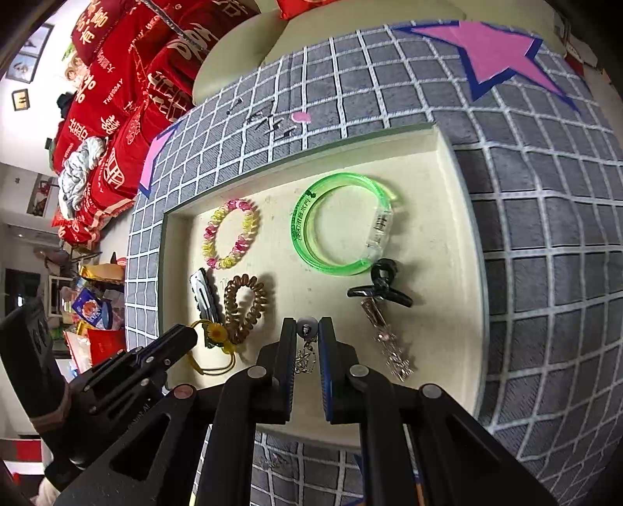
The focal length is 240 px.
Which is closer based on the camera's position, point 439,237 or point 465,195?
point 465,195

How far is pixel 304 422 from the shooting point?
0.553ft

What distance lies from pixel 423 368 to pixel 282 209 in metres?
0.169

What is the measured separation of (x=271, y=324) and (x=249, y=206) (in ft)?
0.358

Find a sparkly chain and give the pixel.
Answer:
(387,344)

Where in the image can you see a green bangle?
(338, 230)

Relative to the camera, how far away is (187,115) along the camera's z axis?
0.340 m

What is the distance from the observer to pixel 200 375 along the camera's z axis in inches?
9.16

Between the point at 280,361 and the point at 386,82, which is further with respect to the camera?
the point at 386,82

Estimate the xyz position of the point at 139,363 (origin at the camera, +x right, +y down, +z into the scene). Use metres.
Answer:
(-0.130, 0.076, 0.143)

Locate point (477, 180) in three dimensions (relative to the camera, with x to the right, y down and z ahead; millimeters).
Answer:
(127, -63, 135)

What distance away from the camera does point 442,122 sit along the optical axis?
148 mm

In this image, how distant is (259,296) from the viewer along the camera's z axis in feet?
0.632

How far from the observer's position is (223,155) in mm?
259

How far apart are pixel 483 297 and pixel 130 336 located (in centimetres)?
48.3

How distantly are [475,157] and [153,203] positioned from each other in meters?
0.432

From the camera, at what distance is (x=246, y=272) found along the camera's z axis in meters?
0.213

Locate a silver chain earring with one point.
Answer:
(306, 359)

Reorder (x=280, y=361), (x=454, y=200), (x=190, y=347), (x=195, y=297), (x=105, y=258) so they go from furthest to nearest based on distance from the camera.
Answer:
(x=105, y=258), (x=195, y=297), (x=190, y=347), (x=454, y=200), (x=280, y=361)

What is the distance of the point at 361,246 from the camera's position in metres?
0.169
